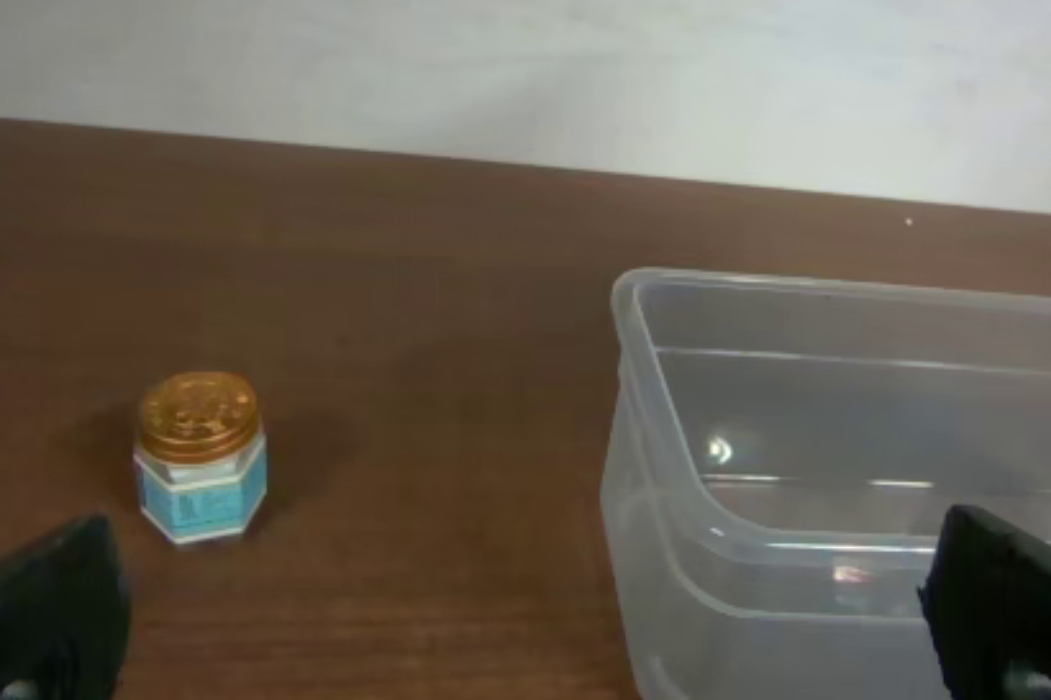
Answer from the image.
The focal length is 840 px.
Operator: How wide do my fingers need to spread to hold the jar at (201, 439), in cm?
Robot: 4.2 cm
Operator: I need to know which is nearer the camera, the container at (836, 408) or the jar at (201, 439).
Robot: the jar
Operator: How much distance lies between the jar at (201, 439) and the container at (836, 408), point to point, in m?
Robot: 0.249 m
